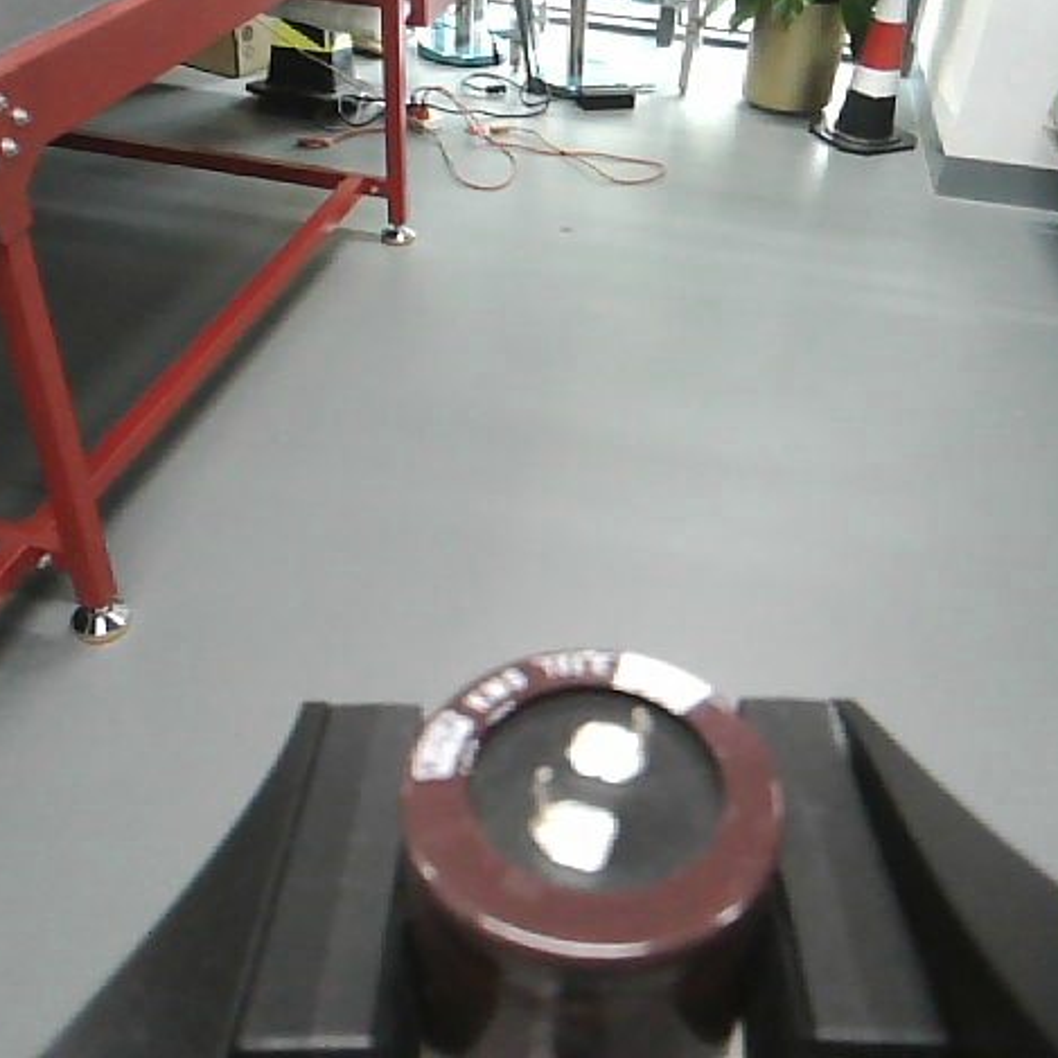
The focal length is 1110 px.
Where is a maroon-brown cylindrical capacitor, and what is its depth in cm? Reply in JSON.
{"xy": [594, 804], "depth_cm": 9.5}
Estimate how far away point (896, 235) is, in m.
3.03
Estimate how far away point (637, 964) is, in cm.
8.4
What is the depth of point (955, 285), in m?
2.79
